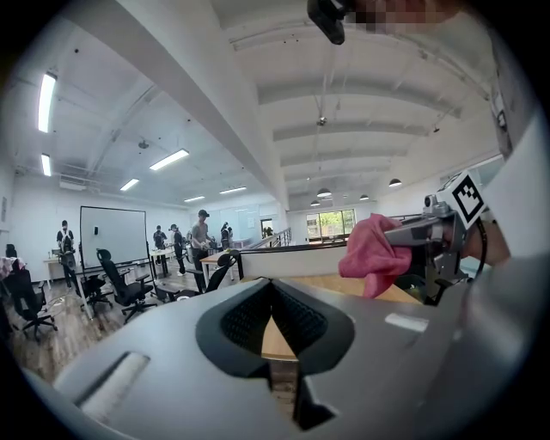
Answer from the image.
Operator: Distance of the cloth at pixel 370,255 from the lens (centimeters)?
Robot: Approximately 15.9 cm.
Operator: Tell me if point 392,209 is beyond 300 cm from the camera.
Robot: Yes.
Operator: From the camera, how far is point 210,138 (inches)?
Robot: Approximately 118.0 in.
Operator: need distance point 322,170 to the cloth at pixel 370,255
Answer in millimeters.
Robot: Approximately 6315 mm.
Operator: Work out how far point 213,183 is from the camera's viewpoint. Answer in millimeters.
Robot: Approximately 5899 mm.
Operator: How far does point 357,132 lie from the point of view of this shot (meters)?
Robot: Approximately 3.193 m.
